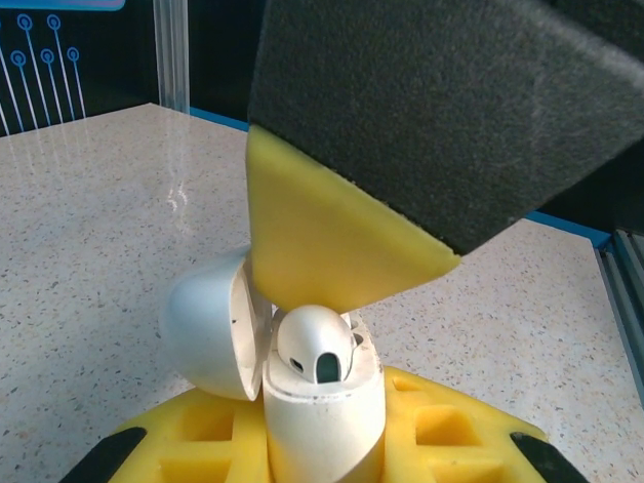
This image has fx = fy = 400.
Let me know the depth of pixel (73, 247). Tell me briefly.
Looks like 33.4 cm.

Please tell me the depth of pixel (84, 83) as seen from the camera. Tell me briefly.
57.1 cm.

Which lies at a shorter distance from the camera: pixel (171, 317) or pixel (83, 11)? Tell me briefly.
Pixel (171, 317).

